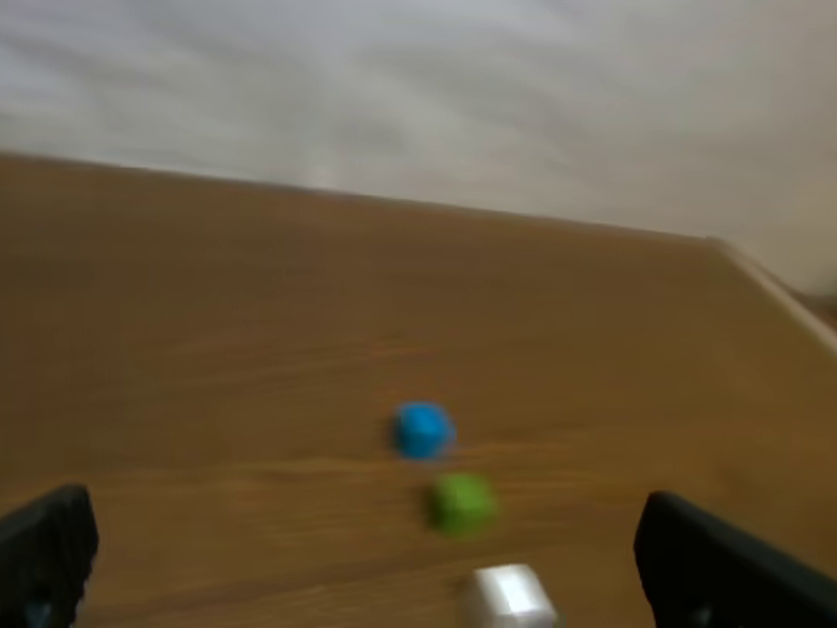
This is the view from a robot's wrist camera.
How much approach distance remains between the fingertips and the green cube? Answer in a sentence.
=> The approach-axis offset between the TCP and the green cube is 185 millimeters.
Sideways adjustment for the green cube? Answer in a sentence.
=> The side offset from the fingertips to the green cube works out to 53 millimeters right.
